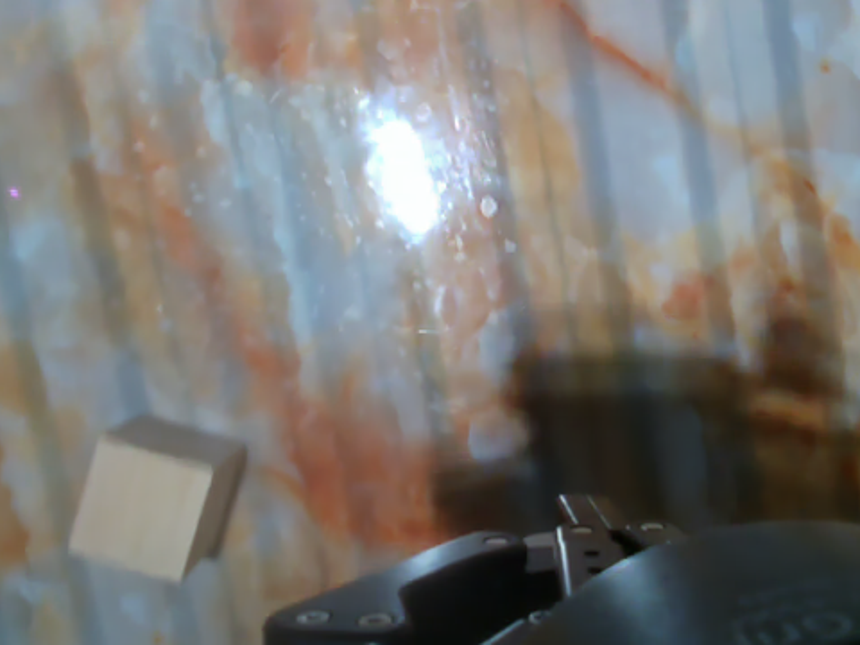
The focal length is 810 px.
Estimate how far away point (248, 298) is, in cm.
37.2
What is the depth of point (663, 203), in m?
0.369
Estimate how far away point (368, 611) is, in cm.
12.0
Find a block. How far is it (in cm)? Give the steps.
Location: (160, 486)
Opposite edges: (137, 570), (178, 426)
Apparent span = sqrt((178 - 137)^2 + (570 - 426)^2) = 150 px
True span ≈ 6.4 cm
Distance from the camera = focal length * true span / apparent span = 810 * 6.4 / 150 = 34.6 cm
